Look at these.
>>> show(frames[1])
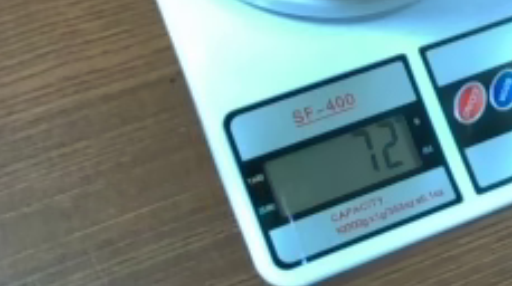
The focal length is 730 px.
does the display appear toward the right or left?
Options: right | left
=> right
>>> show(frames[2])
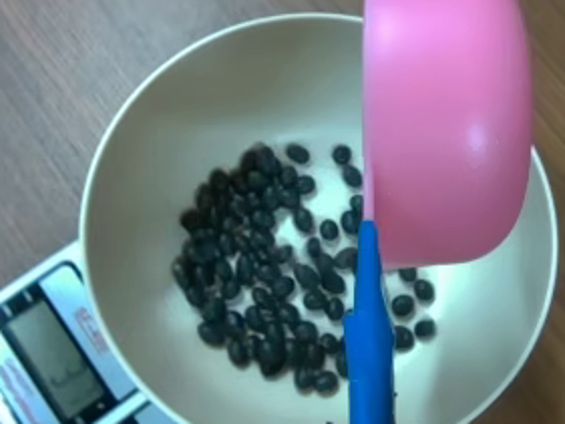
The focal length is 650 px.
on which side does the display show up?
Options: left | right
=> left
